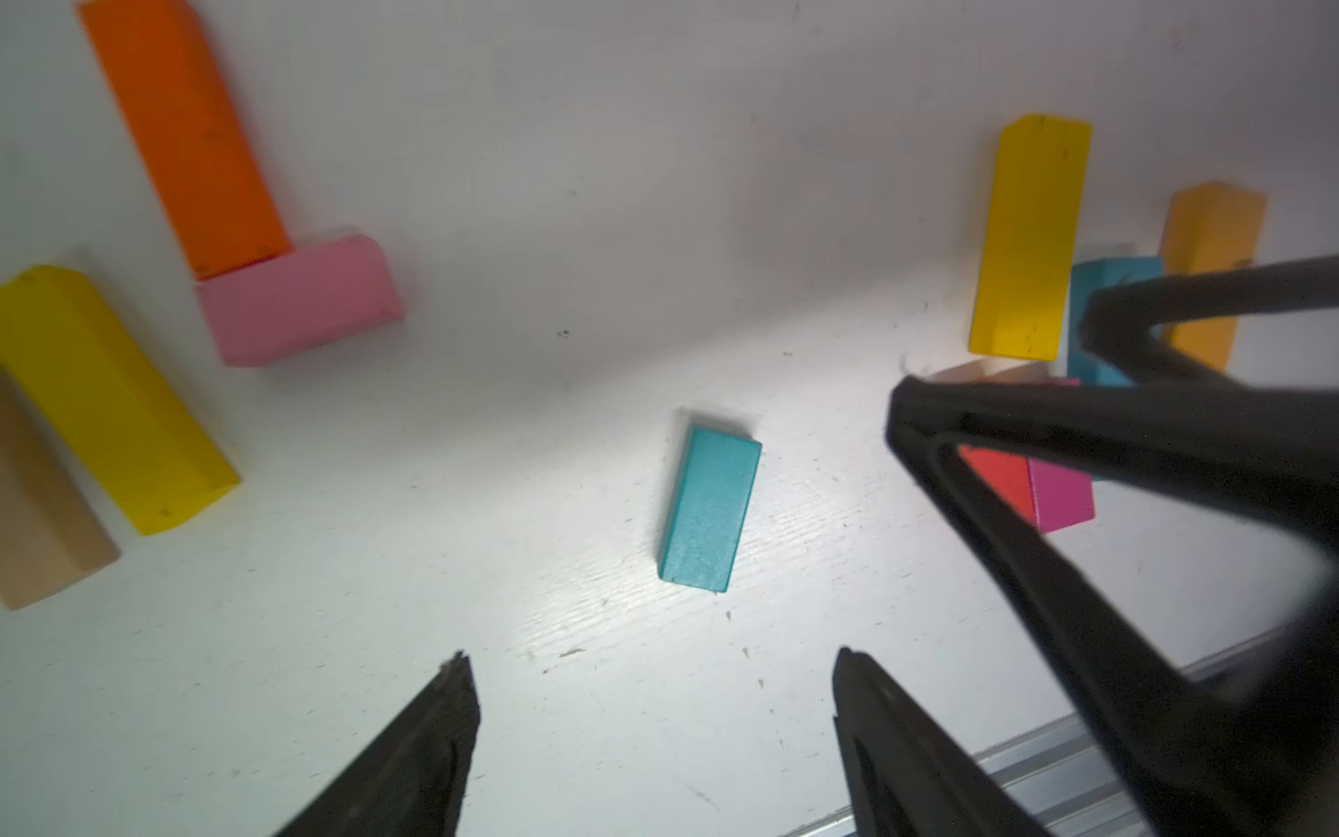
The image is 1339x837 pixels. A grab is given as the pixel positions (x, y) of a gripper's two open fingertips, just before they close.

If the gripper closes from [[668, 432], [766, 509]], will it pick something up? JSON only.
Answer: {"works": true}

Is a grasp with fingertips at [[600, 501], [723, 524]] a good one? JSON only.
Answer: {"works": false, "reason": "finger_hits_object"}

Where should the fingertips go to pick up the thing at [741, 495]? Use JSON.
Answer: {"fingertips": [[646, 494], [766, 520]]}

